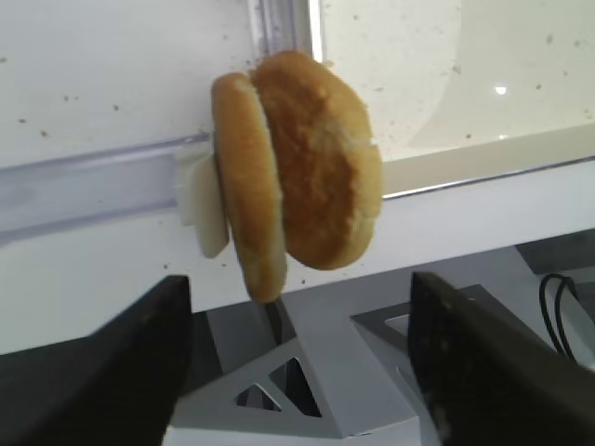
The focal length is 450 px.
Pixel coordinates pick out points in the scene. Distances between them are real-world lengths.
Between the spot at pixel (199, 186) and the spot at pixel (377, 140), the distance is one hundred three millimetres.
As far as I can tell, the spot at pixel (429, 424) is four hundred twenty-one millimetres from the camera.
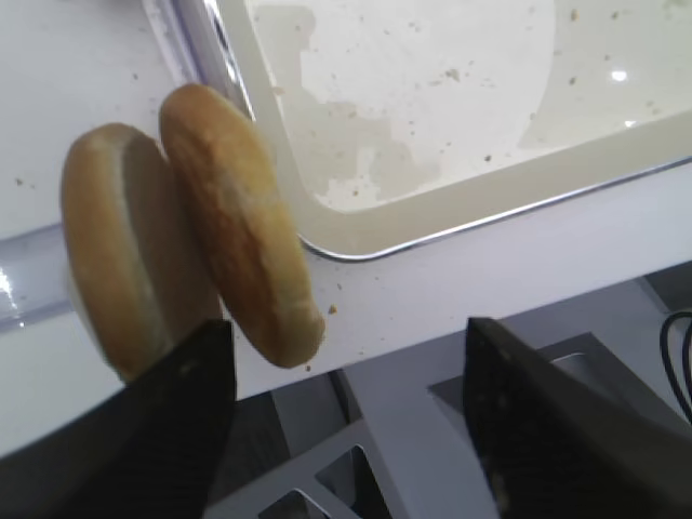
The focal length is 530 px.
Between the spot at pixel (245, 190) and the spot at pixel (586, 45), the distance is one hundred fifty-one millimetres.
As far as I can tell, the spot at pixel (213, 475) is one hundred five millimetres from the camera.
